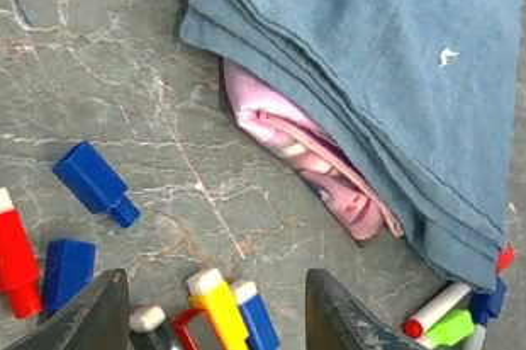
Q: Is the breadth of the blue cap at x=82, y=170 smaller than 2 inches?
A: yep
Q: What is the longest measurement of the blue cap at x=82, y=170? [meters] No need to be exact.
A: Around 0.03 meters, longest side.
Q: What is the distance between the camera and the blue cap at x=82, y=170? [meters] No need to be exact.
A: Somewhere near 0.22 meters.
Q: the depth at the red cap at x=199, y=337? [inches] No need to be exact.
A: Around 10 inches.
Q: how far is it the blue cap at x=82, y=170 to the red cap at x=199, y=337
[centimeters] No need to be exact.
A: approx 7 centimeters
